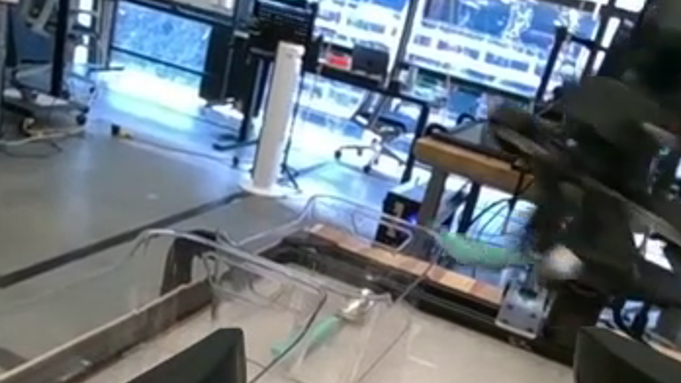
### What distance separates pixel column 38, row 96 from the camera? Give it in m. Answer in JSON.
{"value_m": 3.87}

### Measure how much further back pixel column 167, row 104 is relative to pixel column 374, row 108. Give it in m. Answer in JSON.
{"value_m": 0.81}

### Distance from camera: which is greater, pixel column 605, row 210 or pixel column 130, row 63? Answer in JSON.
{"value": "pixel column 130, row 63"}

